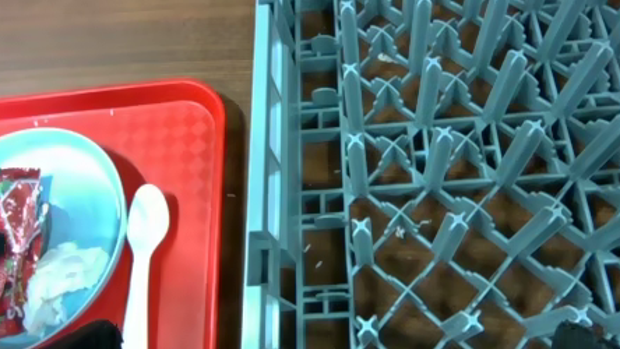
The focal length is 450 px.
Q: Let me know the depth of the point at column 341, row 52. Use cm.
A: 38.9 centimeters.
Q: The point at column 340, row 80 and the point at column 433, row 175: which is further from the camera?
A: The point at column 340, row 80.
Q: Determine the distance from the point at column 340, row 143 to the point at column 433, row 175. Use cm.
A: 9.2 centimeters.
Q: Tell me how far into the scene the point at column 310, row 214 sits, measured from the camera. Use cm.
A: 33.3 centimeters.
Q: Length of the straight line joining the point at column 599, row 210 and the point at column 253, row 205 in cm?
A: 24.5 centimeters.
